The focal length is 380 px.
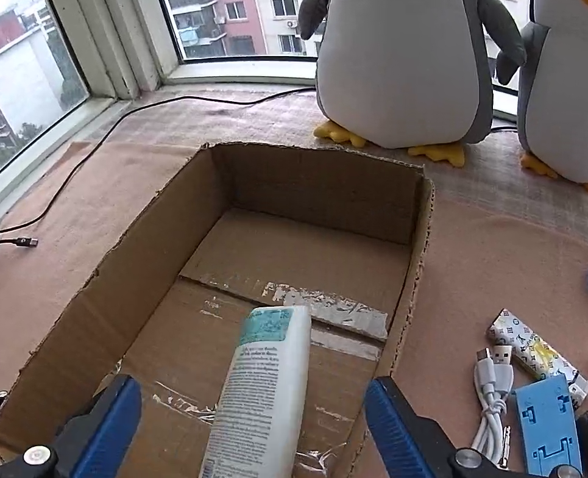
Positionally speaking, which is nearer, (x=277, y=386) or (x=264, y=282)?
(x=277, y=386)

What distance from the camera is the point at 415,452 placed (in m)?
0.072

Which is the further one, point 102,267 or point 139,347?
point 139,347

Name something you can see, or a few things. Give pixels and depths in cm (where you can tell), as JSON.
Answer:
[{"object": "small penguin", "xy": [576, 84]}, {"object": "large penguin", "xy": [403, 35], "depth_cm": 27.5}, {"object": "lotion tube", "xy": [250, 438], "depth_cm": 15.0}]

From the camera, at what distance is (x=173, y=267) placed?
26.1cm

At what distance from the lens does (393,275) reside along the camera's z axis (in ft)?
0.796

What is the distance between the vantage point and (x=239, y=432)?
0.152m

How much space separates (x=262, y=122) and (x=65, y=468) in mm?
406

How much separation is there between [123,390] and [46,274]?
0.272 metres

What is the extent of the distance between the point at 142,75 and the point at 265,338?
1.705ft

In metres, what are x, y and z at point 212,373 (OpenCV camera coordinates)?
(-0.048, 0.080, 0.211)

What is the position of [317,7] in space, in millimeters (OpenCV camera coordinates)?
(29, -236, 331)

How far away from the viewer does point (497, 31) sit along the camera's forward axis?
262 mm

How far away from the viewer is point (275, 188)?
28.0 cm

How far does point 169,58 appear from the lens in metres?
0.536

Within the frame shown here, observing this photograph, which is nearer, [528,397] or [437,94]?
[528,397]

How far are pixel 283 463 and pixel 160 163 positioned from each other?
33.1 cm

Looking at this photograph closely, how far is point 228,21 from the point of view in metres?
0.483
